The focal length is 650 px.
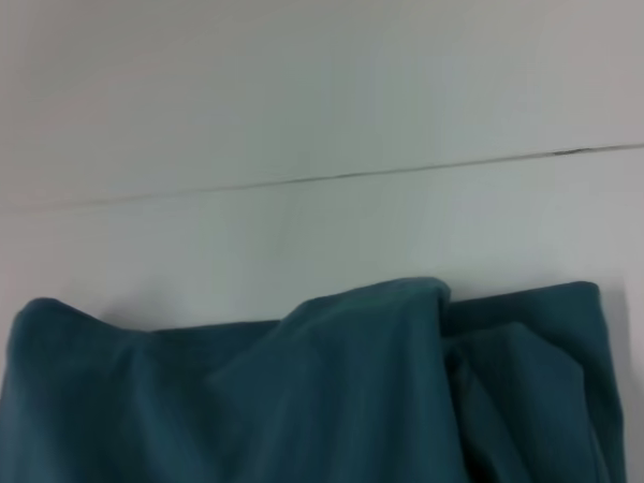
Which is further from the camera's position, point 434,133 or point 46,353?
point 434,133

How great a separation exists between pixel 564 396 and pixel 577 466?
0.023 m

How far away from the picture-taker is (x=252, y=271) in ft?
1.083

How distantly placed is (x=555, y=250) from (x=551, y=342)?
0.146ft

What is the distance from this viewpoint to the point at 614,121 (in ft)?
0.964

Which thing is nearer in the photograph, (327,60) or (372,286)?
(372,286)

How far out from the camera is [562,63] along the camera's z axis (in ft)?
1.066

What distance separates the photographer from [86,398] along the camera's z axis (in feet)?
0.867

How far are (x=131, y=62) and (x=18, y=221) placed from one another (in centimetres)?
14.8

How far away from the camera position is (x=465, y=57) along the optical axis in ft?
1.167

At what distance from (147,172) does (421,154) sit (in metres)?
0.181

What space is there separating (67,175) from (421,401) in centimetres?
32.9

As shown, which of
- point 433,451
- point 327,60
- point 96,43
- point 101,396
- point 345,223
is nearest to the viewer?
point 433,451

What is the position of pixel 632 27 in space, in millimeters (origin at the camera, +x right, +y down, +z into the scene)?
(151, -104, 321)

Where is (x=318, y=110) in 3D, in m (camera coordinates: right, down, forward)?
(-0.002, -0.077, 0.380)

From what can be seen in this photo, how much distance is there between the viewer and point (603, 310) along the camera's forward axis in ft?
0.813

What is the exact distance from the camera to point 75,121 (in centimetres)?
48.2

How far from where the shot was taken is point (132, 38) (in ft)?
1.701

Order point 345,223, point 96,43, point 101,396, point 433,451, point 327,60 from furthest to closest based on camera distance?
point 96,43
point 327,60
point 345,223
point 101,396
point 433,451

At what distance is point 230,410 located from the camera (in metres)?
0.247

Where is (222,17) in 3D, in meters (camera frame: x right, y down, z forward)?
(-0.073, -0.164, 0.481)

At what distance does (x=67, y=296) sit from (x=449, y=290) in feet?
0.740
